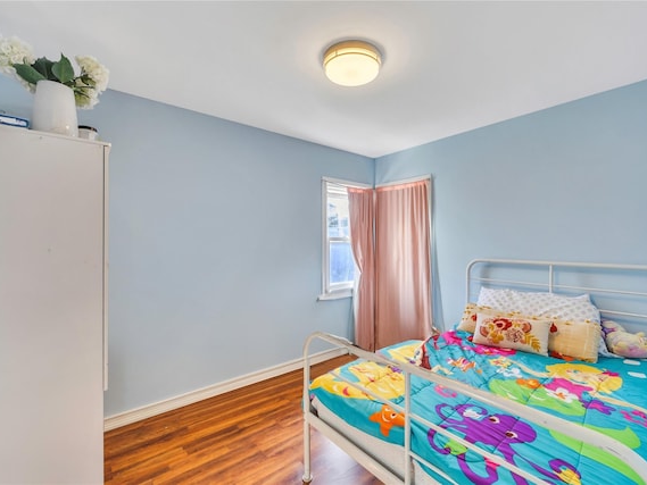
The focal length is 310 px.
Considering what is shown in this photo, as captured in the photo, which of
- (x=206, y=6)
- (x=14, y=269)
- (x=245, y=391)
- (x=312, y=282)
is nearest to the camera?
(x=14, y=269)

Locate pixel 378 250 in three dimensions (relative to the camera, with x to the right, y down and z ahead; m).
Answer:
(0.66, 0.10, 3.69)

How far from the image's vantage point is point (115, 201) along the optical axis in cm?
221

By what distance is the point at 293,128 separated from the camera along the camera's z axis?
2868mm

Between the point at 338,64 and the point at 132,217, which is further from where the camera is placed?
the point at 132,217

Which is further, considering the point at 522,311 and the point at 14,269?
the point at 522,311

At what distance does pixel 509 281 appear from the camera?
262cm

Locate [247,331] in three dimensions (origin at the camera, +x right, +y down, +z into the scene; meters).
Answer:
(-0.70, 0.82, 2.84)

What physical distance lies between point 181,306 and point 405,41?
2395 mm

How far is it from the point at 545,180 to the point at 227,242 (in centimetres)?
269

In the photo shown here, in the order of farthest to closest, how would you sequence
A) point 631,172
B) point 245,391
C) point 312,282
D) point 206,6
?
point 312,282
point 245,391
point 631,172
point 206,6

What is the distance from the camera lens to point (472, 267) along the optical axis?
287 centimetres

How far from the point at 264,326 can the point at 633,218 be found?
9.78 ft

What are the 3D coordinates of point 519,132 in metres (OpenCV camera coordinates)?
(1.67, -0.94, 2.58)

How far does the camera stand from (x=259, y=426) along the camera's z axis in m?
2.20

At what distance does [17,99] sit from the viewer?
1930mm

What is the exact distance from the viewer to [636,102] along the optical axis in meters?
2.03

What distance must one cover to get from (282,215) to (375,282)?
1.44 m

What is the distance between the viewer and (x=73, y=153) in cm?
130

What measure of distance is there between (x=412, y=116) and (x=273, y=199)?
1451 millimetres

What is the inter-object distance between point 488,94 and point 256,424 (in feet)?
9.52

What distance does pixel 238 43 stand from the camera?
167 centimetres

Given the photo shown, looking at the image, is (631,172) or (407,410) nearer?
(407,410)
